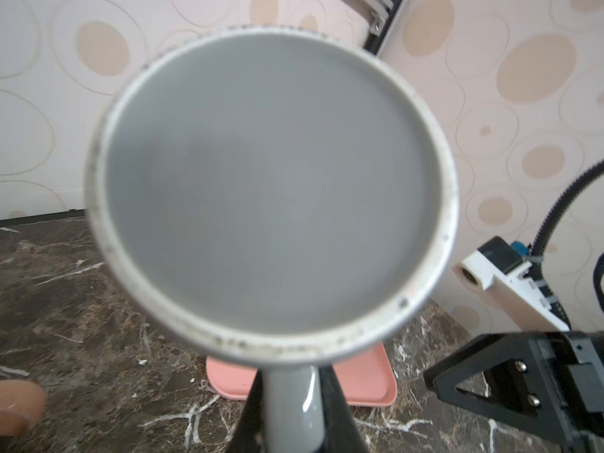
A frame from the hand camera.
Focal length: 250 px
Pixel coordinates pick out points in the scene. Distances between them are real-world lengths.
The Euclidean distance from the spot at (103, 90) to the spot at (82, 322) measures 28.3 cm.
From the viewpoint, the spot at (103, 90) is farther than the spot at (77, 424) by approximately 12.0 cm.
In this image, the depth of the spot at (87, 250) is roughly 33.6 cm.
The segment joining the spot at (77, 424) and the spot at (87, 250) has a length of 20.2 cm.
